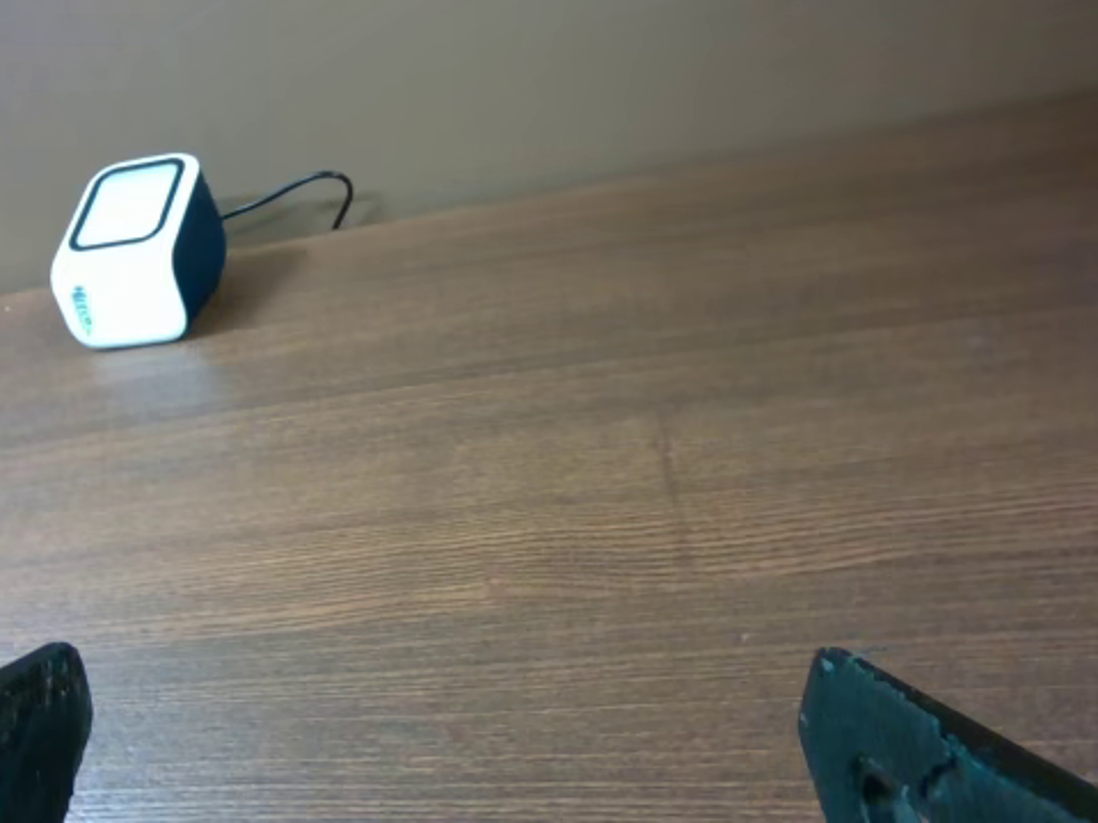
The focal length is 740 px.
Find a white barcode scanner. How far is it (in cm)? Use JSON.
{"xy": [140, 254], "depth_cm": 46.8}
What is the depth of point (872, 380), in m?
0.33
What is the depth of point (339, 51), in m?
0.53
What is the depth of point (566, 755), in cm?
22.4
